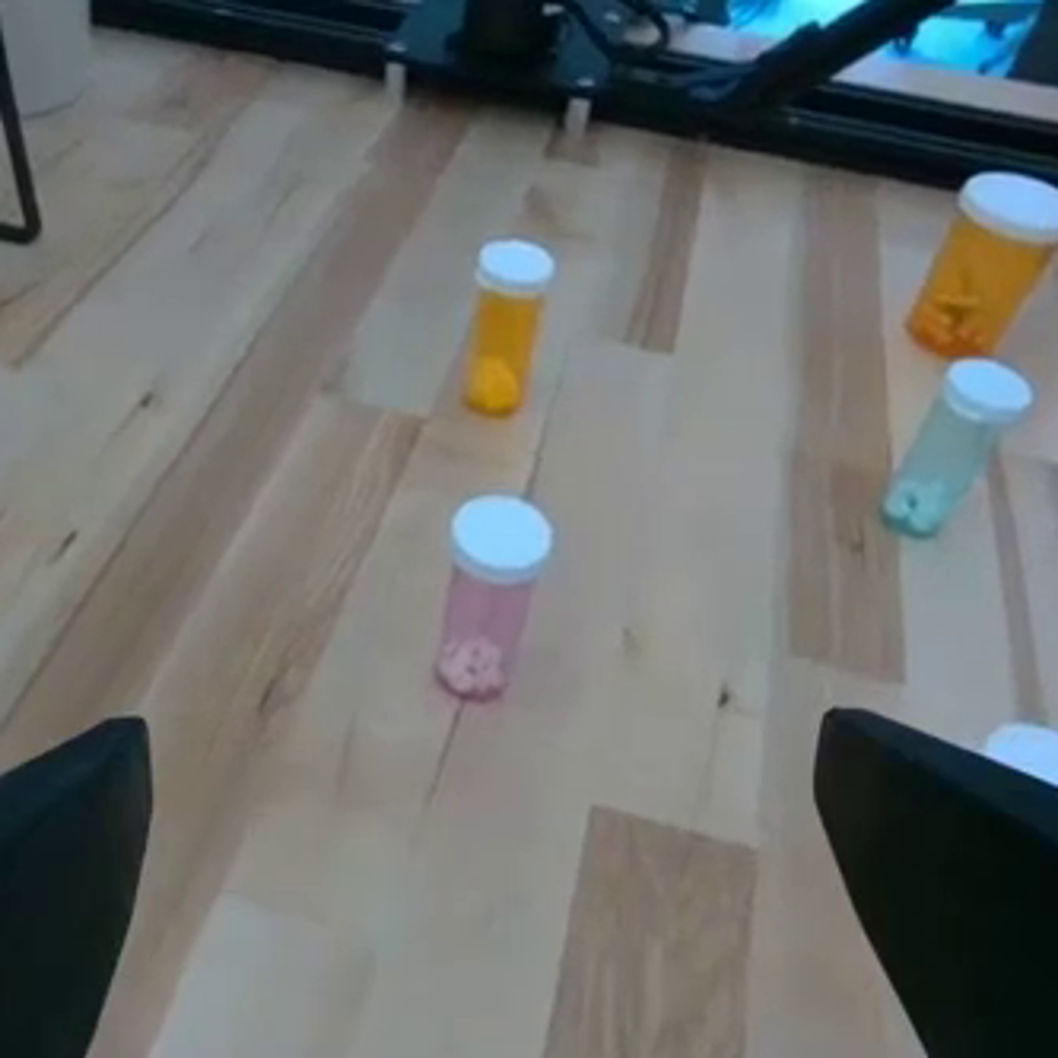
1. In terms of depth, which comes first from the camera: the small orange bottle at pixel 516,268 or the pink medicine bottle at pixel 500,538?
The pink medicine bottle.
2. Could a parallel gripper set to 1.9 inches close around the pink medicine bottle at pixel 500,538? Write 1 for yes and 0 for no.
1
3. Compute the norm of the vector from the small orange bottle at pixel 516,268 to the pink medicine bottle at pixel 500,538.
About 13.6 centimeters, straight-line.
